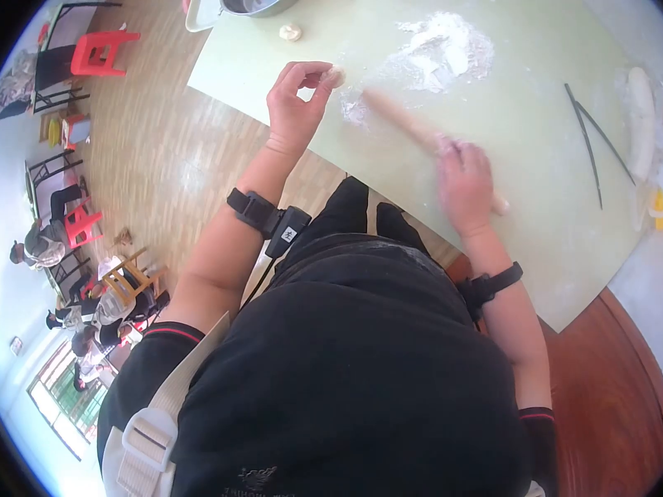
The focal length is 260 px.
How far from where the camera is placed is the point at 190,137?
1.143 meters

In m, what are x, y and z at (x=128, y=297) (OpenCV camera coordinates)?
(-1.383, 0.336, 1.293)

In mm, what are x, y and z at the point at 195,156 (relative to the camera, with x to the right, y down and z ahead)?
(-749, -494, 1187)

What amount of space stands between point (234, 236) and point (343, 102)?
243 mm

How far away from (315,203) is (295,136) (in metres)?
0.936

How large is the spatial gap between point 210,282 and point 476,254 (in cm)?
34.2

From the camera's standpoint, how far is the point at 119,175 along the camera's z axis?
1.368m

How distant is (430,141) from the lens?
1.078ft

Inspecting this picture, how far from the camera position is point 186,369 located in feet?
0.503

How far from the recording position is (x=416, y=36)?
253mm

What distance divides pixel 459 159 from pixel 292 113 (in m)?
0.214

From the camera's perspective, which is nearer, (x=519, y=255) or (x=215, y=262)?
(x=215, y=262)

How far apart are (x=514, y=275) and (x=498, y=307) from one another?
5.5 centimetres

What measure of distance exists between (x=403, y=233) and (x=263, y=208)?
28.84 inches

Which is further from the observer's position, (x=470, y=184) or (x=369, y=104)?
(x=369, y=104)

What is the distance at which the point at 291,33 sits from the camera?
0.274m

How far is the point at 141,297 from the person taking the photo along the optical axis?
1355 mm

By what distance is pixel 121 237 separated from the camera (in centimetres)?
151.2

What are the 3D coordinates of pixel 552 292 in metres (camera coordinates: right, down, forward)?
(0.477, 0.100, 0.392)

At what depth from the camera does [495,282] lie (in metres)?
0.300

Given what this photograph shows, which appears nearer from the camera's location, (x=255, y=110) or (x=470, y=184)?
(x=470, y=184)
